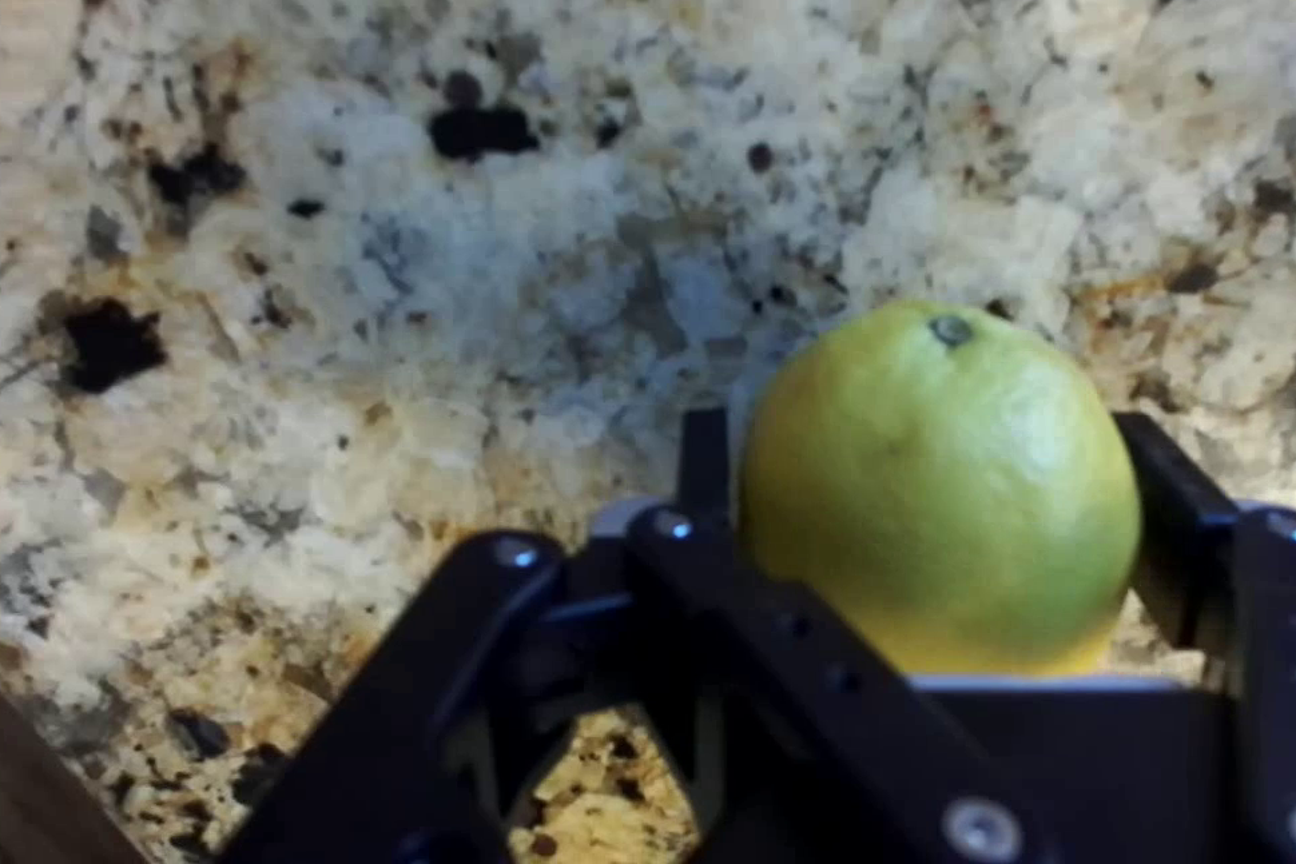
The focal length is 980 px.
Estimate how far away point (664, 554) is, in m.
0.12
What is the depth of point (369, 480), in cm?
17.9
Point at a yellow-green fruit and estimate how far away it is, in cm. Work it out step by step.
Position in the image: (938, 485)
Opposite edges: (741, 483), (1136, 492)
Span in pixels = √((1136 − 741)² + (492 − 483)²) = 395 px
Real span ≈ 5.4 cm
Depth = focal length × real span / span in pixels = 980 × 5.4 / 395 = 13.4 cm
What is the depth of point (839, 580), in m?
0.13
